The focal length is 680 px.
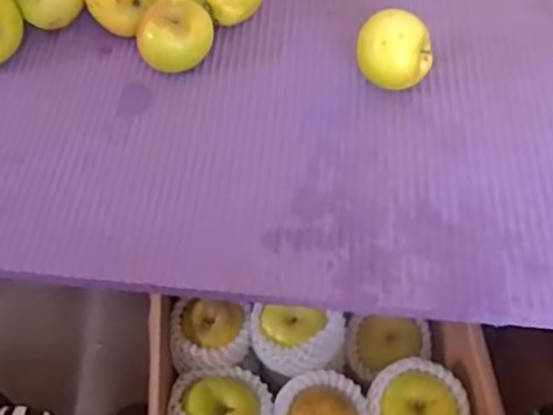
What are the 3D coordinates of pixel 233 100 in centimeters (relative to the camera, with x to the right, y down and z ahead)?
(-3.3, -8.1, 51.1)

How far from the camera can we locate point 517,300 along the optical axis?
418mm

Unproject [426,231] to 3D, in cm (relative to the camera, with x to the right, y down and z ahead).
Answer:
(9.5, 1.5, 44.3)

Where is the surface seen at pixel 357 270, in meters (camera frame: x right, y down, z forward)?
(0.049, 0.038, 0.428)

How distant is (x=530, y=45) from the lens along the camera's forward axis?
527 mm

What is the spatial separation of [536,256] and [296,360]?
0.235 metres

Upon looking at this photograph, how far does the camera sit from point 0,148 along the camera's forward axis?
482 mm

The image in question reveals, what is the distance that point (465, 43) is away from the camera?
1.744ft

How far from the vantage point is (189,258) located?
433 mm

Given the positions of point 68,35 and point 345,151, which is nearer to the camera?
point 345,151

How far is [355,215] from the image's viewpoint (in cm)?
45.1

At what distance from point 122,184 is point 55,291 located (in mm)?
431

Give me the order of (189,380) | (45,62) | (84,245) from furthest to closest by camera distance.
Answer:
(189,380)
(45,62)
(84,245)

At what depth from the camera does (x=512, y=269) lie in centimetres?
42.9

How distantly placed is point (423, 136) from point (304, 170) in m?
0.088

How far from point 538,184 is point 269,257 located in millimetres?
184

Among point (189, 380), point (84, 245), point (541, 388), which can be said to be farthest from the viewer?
point (541, 388)

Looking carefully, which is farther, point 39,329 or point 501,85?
point 39,329

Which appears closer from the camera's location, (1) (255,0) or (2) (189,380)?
(1) (255,0)

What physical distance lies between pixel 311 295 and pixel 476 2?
293mm

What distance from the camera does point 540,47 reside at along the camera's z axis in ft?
1.728

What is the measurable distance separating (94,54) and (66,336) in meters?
0.418

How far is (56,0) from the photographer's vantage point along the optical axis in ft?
1.684
